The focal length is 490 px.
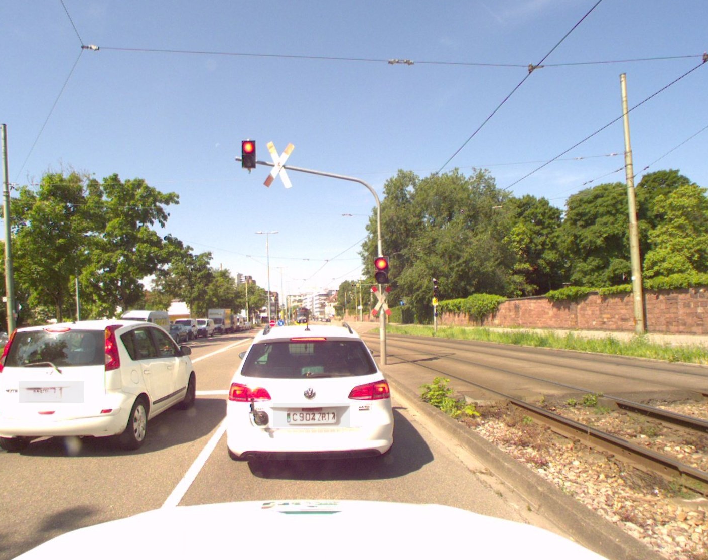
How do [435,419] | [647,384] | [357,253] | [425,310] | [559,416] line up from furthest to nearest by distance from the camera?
[357,253] → [425,310] → [647,384] → [435,419] → [559,416]

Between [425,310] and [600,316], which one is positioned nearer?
[600,316]

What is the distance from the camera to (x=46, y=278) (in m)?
22.2

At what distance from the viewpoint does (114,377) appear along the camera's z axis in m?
5.14

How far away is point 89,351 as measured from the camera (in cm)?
572

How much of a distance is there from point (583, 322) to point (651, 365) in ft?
51.5

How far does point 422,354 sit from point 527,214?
238 ft

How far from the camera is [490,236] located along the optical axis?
5387 cm

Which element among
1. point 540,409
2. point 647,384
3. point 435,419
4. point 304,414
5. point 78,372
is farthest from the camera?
point 647,384

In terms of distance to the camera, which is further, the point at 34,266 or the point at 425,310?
the point at 425,310

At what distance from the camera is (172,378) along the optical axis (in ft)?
22.7

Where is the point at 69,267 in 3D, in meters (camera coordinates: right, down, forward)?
(-14.21, -0.61, 22.71)

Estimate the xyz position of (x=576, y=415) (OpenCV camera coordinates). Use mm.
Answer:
(3171, 1972, 7416)

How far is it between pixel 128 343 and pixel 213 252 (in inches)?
2031

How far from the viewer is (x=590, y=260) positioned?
8312cm

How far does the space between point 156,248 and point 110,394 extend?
2836 cm

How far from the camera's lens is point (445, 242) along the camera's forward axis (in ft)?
171

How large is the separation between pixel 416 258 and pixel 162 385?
170 feet

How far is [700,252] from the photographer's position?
2845 inches

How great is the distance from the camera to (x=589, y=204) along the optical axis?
3259 inches

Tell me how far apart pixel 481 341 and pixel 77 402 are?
1996cm

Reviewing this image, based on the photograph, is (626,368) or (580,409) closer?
(580,409)

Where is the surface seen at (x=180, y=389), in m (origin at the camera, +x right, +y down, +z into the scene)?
(-2.71, 1.67, 7.15)
